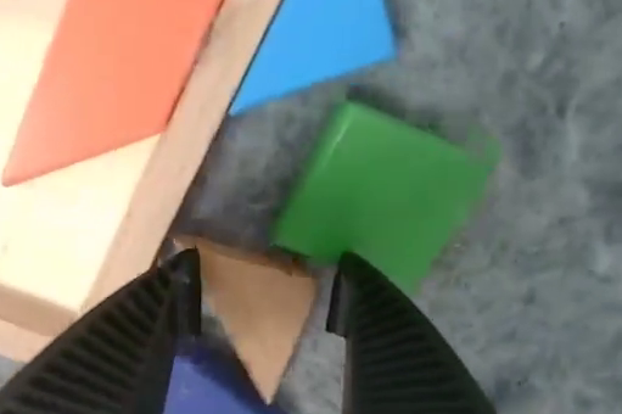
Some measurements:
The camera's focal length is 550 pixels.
Grasp planning: width of the green square @ column 386, row 191? No need to be exact. Spell it out.

thirty-six millimetres

Estimate the distance from the camera to the green square @ column 386, row 191. No need to be exact. Spell it out.

one hundred fifteen millimetres

